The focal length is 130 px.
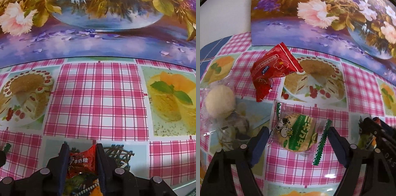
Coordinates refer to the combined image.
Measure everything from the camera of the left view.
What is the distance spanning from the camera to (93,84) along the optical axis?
0.171 metres

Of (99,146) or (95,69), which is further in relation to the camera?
(95,69)

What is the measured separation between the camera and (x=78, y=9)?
15.3 centimetres

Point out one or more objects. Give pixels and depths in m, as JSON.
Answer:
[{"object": "tablecloth", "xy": [99, 101], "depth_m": 0.155}, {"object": "small red candy", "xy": [81, 162], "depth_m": 0.097}, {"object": "flower painting", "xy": [99, 11], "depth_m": 0.155}]

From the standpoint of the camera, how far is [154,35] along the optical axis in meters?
0.169

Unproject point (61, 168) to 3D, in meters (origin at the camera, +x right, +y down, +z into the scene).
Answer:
(-0.025, 0.049, 0.076)

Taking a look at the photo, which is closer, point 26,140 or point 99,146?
point 99,146

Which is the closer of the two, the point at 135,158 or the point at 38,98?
the point at 135,158

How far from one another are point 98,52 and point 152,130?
144mm

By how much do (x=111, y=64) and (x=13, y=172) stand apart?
0.204m

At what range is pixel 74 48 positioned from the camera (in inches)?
7.77

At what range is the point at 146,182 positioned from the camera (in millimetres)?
67

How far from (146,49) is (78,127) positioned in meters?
0.161

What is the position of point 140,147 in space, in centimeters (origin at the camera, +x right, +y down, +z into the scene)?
(4.6, 5.1, 12.1)

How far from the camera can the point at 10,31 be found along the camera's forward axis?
17.0 cm

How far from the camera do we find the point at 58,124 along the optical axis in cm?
13.9

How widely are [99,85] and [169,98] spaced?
9.9 centimetres

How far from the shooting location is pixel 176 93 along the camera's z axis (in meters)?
0.158
